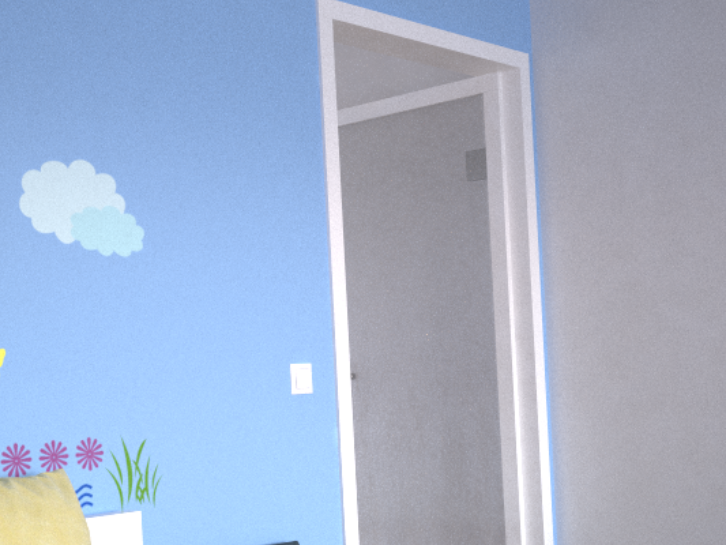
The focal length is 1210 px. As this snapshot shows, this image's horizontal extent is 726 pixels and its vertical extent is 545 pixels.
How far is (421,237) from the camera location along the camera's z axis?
4.30m

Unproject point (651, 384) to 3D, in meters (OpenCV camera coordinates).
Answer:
(0.90, 0.35, 3.86)

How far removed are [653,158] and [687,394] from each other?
0.74m

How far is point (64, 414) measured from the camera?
102 inches

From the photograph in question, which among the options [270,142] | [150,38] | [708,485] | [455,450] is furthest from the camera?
[455,450]

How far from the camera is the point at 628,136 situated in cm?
395

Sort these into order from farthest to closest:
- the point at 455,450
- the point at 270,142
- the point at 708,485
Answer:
the point at 455,450, the point at 708,485, the point at 270,142

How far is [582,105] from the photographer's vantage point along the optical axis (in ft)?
13.3

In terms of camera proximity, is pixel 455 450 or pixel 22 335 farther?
pixel 455 450

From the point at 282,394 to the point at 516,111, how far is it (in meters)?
1.48

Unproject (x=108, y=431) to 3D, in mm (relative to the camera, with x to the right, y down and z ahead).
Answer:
(-577, 358, 2683)

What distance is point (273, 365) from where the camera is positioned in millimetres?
3109

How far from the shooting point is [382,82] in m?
4.61

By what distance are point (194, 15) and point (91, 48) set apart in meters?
0.35

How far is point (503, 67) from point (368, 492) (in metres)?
1.56

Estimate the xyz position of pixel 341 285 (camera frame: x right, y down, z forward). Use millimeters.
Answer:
(-61, 36, 3327)

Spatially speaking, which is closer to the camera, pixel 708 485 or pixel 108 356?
pixel 108 356

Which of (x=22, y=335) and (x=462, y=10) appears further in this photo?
(x=462, y=10)

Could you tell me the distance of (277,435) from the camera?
10.2ft

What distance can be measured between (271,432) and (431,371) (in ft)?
4.14

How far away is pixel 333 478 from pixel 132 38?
1.26 meters

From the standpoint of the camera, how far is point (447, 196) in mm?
4241

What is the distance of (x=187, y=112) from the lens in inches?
117
